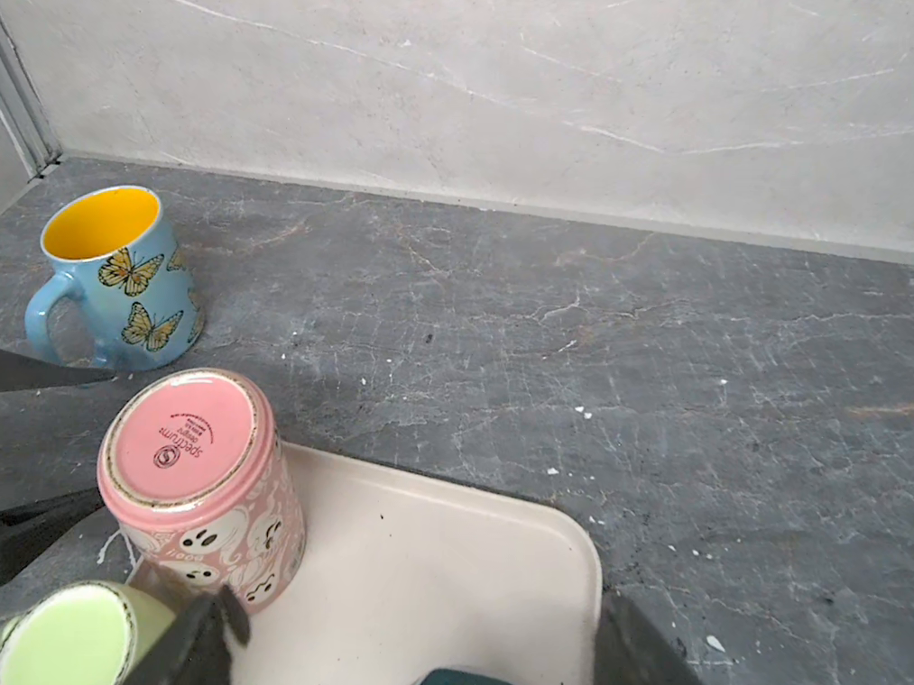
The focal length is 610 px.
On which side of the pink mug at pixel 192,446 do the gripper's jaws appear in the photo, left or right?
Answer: right
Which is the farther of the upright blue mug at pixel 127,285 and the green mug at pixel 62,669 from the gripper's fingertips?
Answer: upright blue mug
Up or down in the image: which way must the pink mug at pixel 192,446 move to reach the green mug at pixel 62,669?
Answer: down
